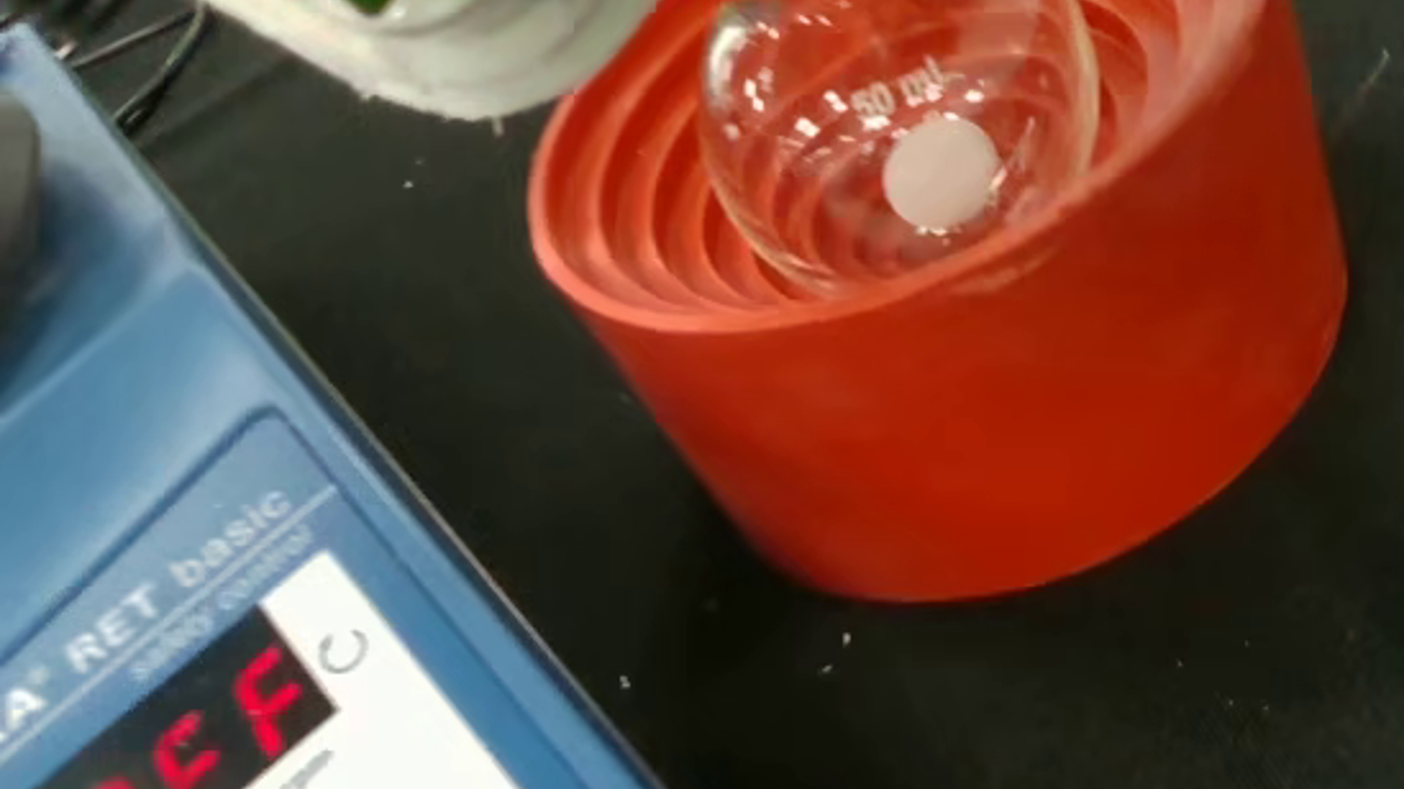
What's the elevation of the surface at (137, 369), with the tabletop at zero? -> It's 6.2 centimetres up.
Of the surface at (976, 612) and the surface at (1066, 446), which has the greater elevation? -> It's the surface at (1066, 446).
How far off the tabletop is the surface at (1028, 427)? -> It's 2.6 centimetres up.
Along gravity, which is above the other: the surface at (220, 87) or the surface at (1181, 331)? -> It's the surface at (1181, 331).
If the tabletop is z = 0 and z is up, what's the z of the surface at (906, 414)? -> It's 3.3 centimetres up.
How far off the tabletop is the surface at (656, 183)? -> It's 3.9 centimetres up.
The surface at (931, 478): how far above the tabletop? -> It's 2.3 centimetres up.
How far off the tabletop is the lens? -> It's 14.6 centimetres up.
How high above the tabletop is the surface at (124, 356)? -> Its height is 6.3 centimetres.
